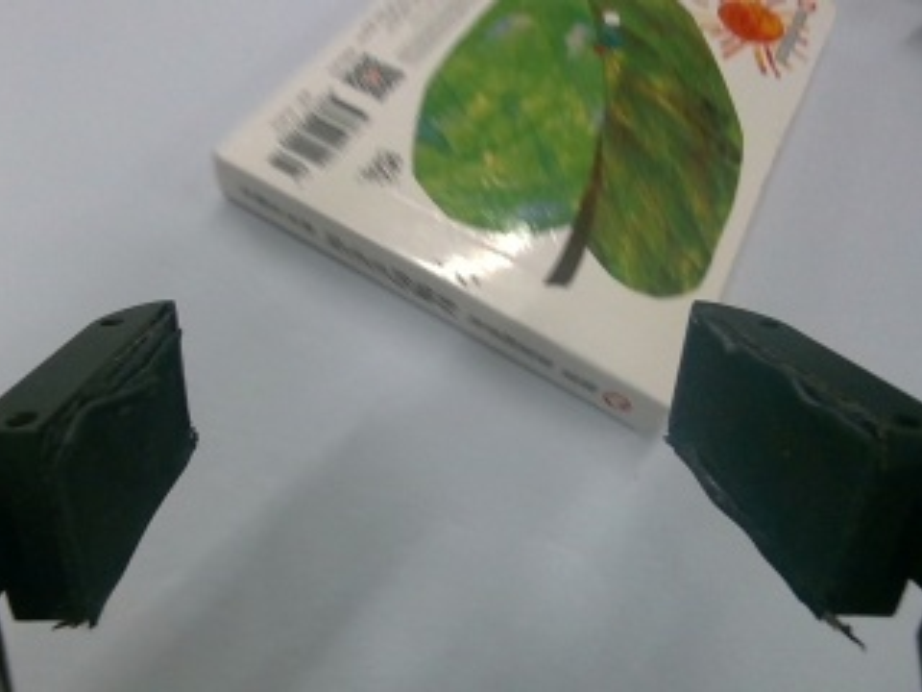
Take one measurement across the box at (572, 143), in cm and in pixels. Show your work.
Physical size: about 12.7 cm
Opposite edges: (339, 40), (747, 221)
Size in pixels = sqrt((747 - 339)^2 + (221 - 40)^2) = 446 px
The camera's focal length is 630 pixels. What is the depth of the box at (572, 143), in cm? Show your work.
Depth = focal length * physical size / size in pixels = 630 * 12.7 / 446 = 17.9 cm
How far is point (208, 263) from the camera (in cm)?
16.7
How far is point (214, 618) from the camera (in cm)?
13.1
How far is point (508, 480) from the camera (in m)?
0.147
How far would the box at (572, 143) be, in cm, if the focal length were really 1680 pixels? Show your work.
Depth = focal length * physical size / size in pixels = 1680 * 12.7 / 446 = 47.8 cm
